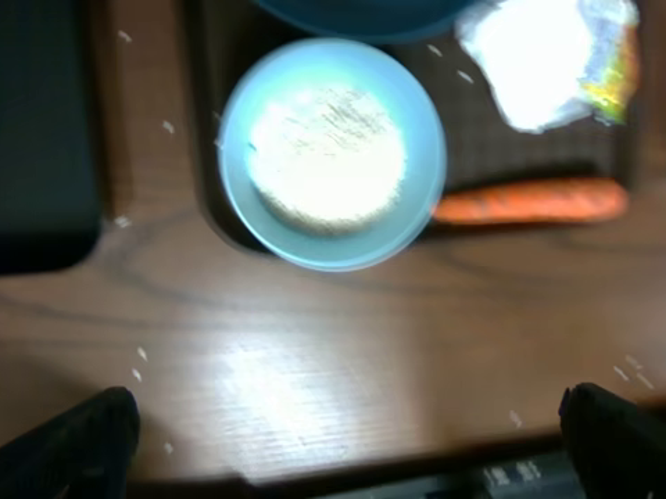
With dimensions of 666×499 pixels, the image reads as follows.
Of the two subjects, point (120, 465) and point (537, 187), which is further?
point (537, 187)

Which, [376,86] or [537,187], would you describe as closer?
[376,86]

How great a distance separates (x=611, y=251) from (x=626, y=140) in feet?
0.268

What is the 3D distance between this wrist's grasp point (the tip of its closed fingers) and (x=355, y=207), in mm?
196

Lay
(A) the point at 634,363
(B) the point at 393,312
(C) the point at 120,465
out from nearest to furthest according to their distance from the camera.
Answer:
(C) the point at 120,465 < (B) the point at 393,312 < (A) the point at 634,363

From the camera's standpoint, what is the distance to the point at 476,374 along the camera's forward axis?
0.327 m

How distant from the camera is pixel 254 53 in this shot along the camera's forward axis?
0.887 feet

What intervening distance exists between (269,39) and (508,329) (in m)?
0.255

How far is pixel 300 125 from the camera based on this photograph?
27.1cm

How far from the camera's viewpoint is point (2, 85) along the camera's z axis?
0.831 ft

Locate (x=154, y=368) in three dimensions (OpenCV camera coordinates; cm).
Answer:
(-11.3, 7.6, 29.1)

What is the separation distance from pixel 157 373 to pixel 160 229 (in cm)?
9.3

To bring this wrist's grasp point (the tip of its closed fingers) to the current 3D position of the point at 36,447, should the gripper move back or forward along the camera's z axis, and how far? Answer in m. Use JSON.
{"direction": "back", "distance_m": 0.026}

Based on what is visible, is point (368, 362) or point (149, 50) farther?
point (368, 362)

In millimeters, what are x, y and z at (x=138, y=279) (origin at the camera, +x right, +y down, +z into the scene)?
(-119, 18, 281)

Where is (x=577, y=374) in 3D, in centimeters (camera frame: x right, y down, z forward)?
(19.1, 9.8, 34.1)

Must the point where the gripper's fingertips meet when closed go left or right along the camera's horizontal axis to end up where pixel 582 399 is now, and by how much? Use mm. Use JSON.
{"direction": "right", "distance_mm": 47}

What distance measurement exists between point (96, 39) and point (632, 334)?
42.2 centimetres

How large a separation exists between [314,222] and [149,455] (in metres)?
0.189

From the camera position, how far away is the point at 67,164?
0.264 m

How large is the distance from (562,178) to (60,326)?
344 millimetres

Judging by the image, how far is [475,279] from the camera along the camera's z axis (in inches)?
12.43

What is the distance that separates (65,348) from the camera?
0.281 m

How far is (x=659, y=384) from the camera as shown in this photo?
1.167 ft

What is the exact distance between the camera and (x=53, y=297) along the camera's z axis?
27.5 centimetres

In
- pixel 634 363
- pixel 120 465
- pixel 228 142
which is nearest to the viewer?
pixel 120 465

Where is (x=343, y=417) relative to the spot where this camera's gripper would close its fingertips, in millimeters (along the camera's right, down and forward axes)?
(5, 85, 221)
